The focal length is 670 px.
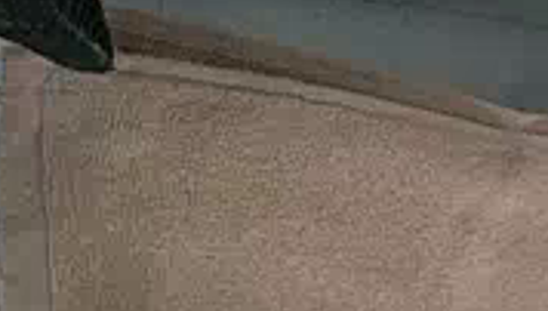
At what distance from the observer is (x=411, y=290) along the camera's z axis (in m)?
0.327

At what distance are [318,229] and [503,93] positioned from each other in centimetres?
106.5

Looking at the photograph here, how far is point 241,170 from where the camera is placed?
276mm

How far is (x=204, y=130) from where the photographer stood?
265 millimetres

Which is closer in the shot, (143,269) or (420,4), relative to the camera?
(143,269)

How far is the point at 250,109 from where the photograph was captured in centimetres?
26.4

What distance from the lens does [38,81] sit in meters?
0.237

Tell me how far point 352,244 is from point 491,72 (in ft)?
3.356

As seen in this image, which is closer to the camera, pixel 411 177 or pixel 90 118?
pixel 90 118

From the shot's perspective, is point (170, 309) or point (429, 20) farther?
point (429, 20)

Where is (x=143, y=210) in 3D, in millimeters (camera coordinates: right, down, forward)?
(-50, 23, 273)

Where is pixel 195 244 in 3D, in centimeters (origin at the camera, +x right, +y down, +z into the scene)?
(-3.2, 3.8, 28.8)

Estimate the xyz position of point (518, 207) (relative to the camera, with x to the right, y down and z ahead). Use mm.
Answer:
(122, 26, 318)

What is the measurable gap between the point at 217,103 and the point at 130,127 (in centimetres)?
3.2

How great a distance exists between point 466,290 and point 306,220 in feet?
0.346

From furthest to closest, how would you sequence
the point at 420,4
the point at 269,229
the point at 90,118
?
1. the point at 420,4
2. the point at 269,229
3. the point at 90,118

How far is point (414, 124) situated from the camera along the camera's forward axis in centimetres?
28.6

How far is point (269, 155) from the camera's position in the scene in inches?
10.87

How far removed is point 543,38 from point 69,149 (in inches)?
45.56

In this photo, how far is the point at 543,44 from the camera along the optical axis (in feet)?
4.057

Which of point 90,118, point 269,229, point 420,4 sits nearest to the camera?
point 90,118

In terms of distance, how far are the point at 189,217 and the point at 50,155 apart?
0.058 meters

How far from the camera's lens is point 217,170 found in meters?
0.274
